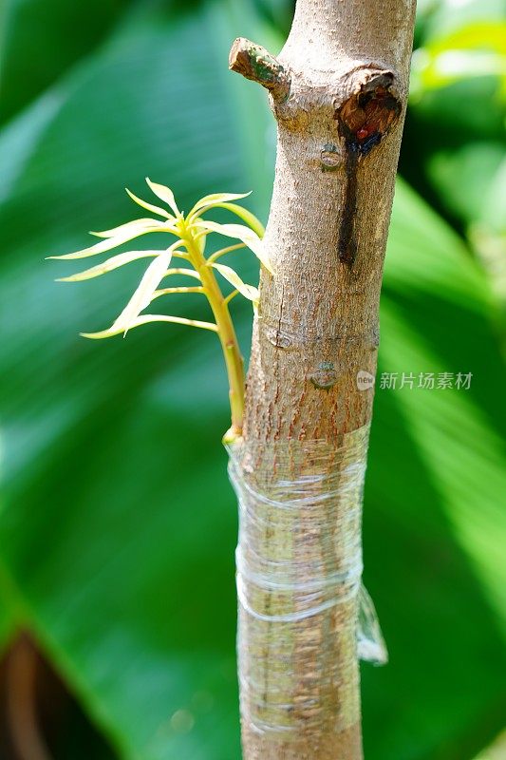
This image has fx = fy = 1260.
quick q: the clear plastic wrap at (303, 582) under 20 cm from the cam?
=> no
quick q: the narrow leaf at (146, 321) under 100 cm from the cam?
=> yes
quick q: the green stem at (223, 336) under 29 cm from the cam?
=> no
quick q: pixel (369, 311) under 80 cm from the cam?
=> yes
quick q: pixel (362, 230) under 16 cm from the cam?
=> no
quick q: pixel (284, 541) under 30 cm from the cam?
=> no
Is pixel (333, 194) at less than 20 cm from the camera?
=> no
